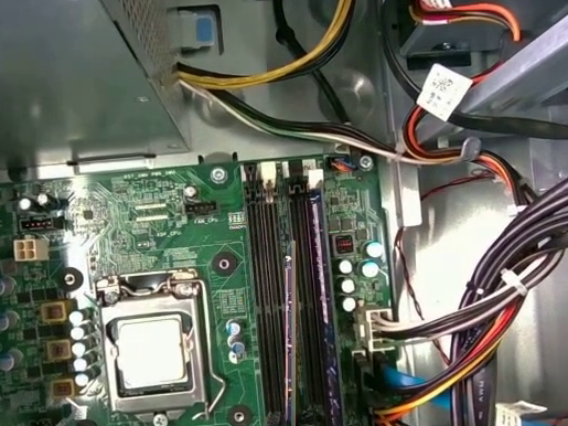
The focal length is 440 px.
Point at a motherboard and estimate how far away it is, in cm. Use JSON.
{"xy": [106, 341], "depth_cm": 20.6}
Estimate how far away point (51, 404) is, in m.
0.211
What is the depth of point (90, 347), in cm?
20.9
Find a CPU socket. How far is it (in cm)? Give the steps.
Pixel: (152, 311)
Edge pixels: (148, 273), (163, 411)
Apparent size = √((163 − 148)² + (411 − 273)²) = 139 px
Physical size ≈ 6.7 cm
Depth = focal length × physical size / apparent size = 440 × 6.7 / 139 = 21.2 cm
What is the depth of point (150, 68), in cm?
13.4
